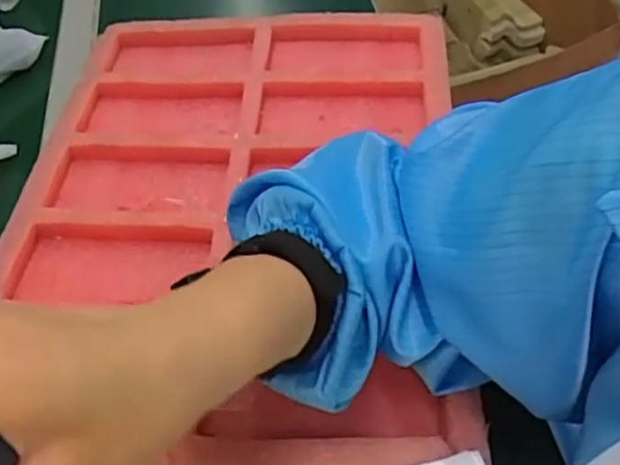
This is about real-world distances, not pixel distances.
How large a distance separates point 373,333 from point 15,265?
0.27 m

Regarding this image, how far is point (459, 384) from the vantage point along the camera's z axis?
1.325ft

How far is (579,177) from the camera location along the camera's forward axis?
27.7 centimetres

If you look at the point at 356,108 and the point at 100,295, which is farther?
the point at 356,108

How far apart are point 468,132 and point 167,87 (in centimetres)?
33.6

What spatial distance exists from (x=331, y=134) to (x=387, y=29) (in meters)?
0.13

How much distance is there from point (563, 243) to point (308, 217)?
128 mm

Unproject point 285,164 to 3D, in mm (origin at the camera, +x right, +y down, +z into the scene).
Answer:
(-20, -56, 551)

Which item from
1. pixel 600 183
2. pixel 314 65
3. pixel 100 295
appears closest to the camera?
pixel 600 183

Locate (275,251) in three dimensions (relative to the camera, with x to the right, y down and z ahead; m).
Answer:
(-0.018, 0.009, 0.343)

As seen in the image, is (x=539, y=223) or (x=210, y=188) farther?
(x=210, y=188)

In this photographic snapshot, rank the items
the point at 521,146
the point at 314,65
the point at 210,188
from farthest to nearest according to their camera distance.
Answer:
the point at 314,65 > the point at 210,188 > the point at 521,146

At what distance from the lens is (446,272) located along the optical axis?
0.34 metres

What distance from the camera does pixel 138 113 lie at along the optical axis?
601mm

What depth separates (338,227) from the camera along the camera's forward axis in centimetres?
35.5

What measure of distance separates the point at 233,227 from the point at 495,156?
17.8cm

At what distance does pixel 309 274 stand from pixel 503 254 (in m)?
0.09

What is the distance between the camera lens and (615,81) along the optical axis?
27.8cm

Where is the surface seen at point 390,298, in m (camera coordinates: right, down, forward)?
(0.042, 0.033, 0.367)

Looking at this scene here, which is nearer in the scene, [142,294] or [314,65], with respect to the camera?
[142,294]

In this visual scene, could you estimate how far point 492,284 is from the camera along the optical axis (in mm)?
322

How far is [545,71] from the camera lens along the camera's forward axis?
3.368 feet

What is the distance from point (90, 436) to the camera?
0.23 m
